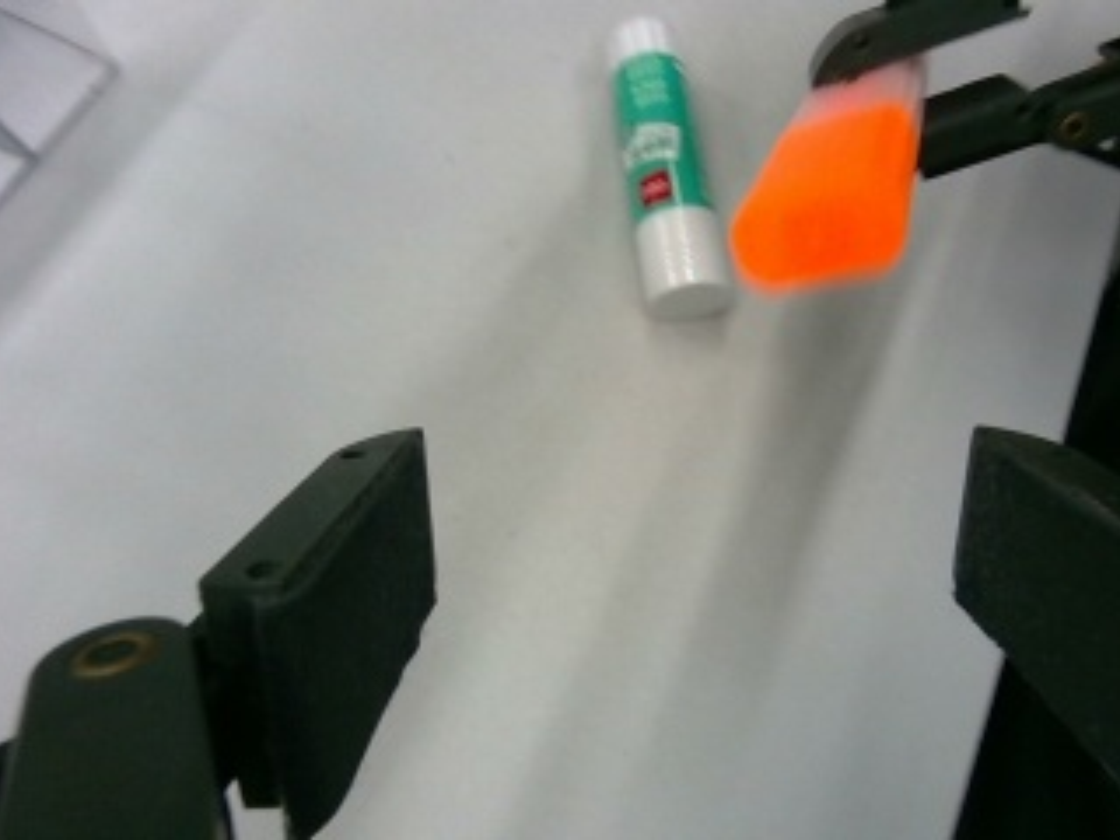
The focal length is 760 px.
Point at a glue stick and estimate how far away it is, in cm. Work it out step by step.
Pixel: (680, 236)
Edge pixels: (628, 176), (696, 162)
Apparent size = √((696 - 628)² + (176 - 162)²) = 69 px
Physical size ≈ 2.1 cm
Distance from the camera = focal length · physical size / apparent size = 760 · 2.1 / 69 = 23.1 cm
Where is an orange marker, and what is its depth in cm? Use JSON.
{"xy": [820, 229], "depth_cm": 13.8}
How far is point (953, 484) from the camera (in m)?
0.235
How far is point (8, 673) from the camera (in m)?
0.188
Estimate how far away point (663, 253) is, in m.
0.222
